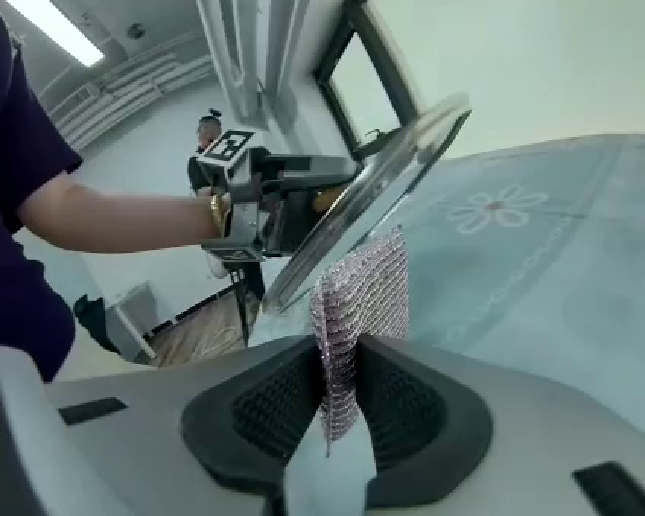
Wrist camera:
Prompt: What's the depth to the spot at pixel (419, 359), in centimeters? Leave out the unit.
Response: 7.8

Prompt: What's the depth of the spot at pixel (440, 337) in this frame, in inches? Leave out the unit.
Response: 7.0

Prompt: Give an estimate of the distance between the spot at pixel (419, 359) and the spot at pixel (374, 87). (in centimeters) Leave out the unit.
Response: 173.8

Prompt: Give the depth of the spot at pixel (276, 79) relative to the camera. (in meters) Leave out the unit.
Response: 1.988

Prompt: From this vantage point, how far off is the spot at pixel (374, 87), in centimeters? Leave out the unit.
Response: 129.1

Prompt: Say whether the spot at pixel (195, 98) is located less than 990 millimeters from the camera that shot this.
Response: No

